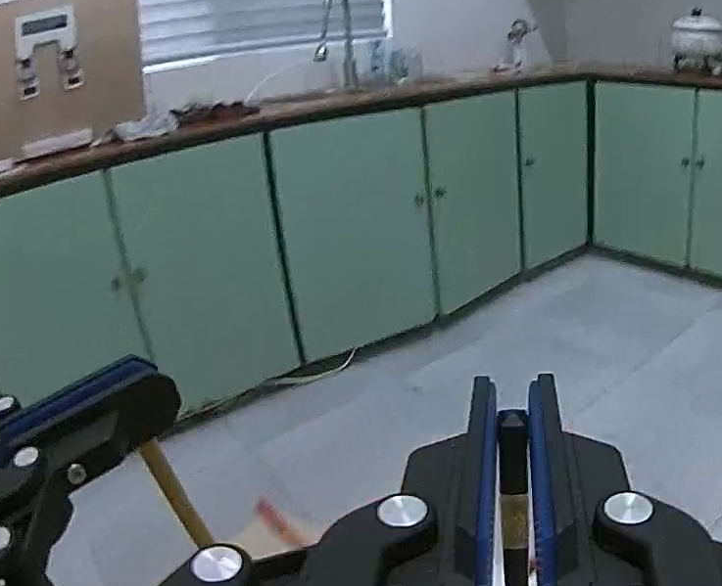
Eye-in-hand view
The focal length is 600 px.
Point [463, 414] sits 151.2 cm from the camera.
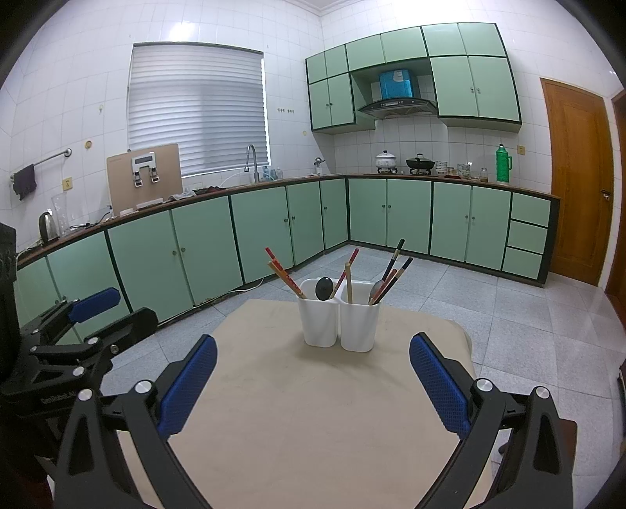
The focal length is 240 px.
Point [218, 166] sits 188.9 cm from the camera.
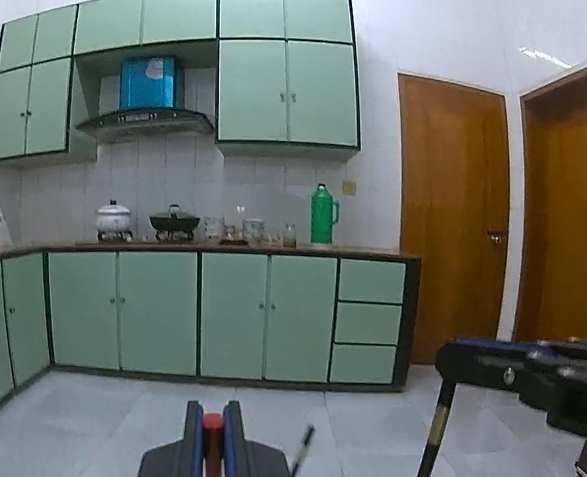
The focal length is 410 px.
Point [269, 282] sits 209.0 cm from the camera.
